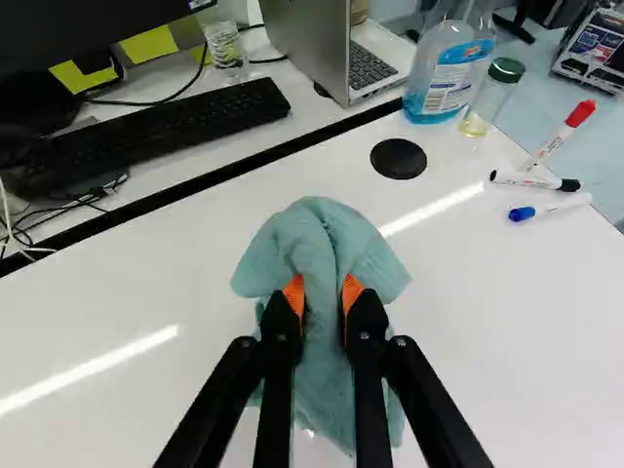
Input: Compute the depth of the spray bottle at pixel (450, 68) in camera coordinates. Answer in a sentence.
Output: Relative to the camera, the spray bottle at pixel (450, 68) sits at a depth of 0.326 metres.
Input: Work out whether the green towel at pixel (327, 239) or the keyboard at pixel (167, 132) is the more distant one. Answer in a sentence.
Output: Between the green towel at pixel (327, 239) and the keyboard at pixel (167, 132), the more distant from the lens is the keyboard.
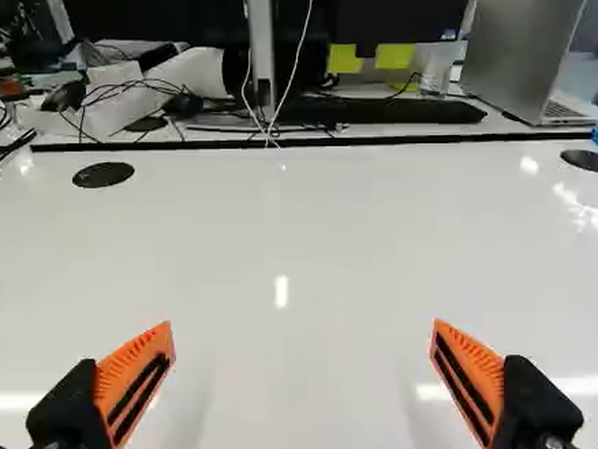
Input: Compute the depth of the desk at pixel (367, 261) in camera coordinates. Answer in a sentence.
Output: Relative to the camera, the desk at pixel (367, 261) sits at a depth of 0.361 metres.
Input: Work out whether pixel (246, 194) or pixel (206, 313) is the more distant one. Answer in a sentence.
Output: Between pixel (246, 194) and pixel (206, 313), the more distant from the lens is pixel (246, 194).
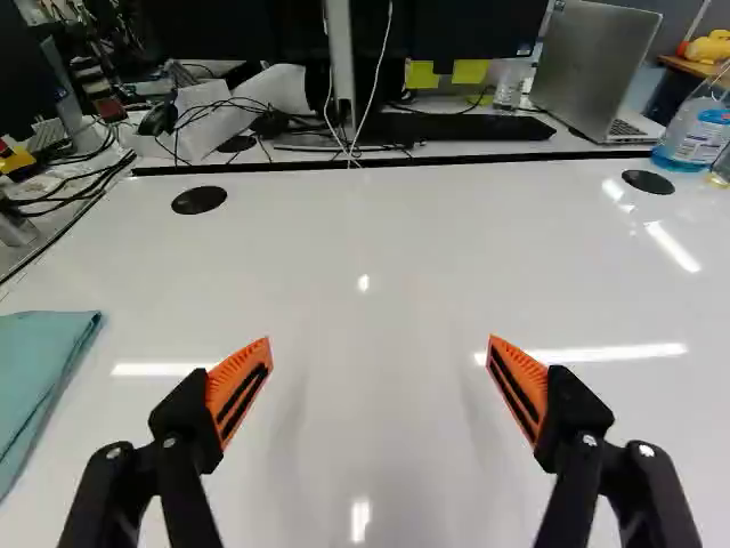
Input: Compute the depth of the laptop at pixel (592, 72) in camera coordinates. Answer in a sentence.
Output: Relative to the camera, the laptop at pixel (592, 72) sits at a depth of 0.571 metres.
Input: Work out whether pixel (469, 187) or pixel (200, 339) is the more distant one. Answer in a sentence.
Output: Between pixel (469, 187) and pixel (200, 339), the more distant from the lens is pixel (469, 187).
